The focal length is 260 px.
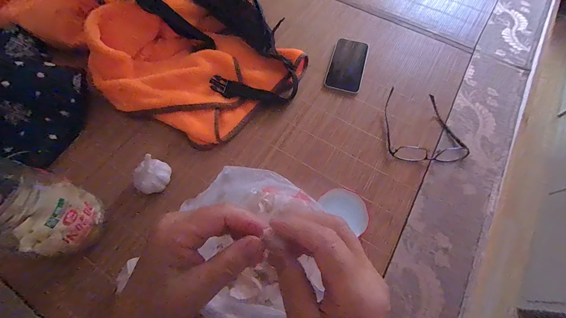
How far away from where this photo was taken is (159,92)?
18.53 inches

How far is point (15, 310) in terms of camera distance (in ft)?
1.197

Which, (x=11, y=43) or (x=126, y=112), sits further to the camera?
(x=11, y=43)

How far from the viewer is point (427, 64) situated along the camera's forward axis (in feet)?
1.848

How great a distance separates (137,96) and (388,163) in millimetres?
464

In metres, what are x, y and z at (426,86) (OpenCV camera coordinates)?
(0.296, -0.150, 0.534)

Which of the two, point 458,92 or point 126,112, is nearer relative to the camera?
point 126,112

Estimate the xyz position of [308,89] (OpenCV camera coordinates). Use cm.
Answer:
(5.2, -14.0, 52.0)

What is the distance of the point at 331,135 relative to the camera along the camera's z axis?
1.561ft

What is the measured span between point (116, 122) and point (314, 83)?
1.242 ft

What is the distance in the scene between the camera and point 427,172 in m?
0.444

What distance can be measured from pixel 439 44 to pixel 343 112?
315 mm

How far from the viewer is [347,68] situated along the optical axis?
549 millimetres

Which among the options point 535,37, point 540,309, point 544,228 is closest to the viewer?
point 535,37

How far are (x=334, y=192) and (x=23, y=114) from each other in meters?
0.546

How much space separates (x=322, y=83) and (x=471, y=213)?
34.7cm

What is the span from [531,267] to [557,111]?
72.5 cm

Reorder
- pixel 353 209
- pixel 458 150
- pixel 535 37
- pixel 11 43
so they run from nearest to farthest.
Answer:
1. pixel 353 209
2. pixel 458 150
3. pixel 11 43
4. pixel 535 37

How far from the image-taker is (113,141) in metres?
0.458

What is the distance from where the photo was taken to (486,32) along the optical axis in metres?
0.613

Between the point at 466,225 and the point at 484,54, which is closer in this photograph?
the point at 466,225

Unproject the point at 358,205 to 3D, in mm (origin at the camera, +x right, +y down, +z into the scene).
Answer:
(117, 73, 401)

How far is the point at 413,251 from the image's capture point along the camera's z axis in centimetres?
38.9
